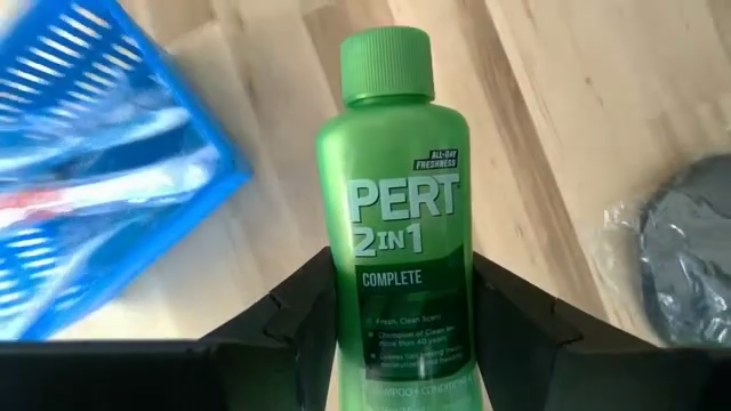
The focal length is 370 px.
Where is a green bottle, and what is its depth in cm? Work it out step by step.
Location: (394, 144)
Edge pixels: (328, 224), (469, 217)
Size in pixels = √((469 − 328)² + (224 − 217)²) = 141 px
True size ≈ 3.3 cm
Depth = focal length × true size ÷ size in pixels = 370 × 3.3 ÷ 141 = 8.7 cm
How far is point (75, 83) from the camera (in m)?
0.185
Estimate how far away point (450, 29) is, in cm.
18.7
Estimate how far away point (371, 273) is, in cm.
8.2
